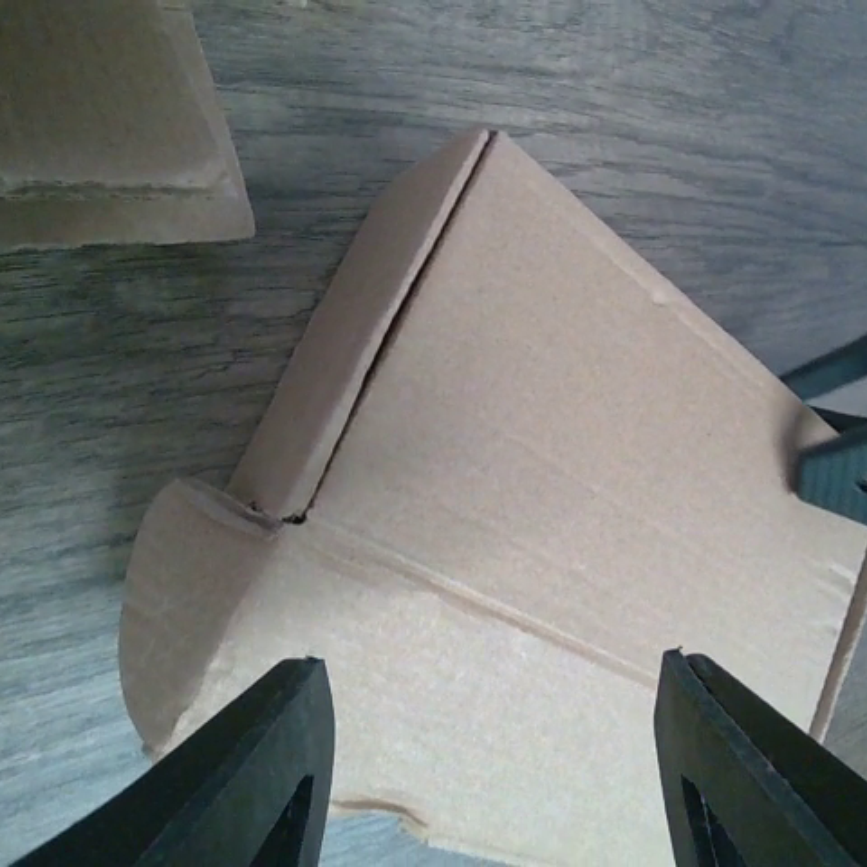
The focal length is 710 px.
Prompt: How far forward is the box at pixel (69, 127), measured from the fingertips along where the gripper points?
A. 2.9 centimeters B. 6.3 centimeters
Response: B.

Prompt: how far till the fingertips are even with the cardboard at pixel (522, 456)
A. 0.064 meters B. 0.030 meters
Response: A.

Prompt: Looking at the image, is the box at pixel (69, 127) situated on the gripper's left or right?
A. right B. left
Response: B.

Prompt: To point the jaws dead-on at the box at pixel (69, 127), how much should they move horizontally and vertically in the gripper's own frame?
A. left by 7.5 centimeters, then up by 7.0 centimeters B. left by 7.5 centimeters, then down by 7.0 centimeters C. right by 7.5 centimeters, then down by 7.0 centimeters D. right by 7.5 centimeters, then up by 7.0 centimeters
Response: A.

